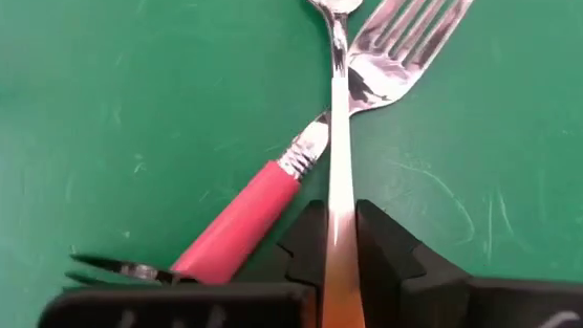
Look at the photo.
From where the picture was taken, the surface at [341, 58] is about 11.2 cm away.
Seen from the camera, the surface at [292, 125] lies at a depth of 11.3 cm.
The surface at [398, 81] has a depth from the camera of 11.4 cm.
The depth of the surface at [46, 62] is 12.0 cm.
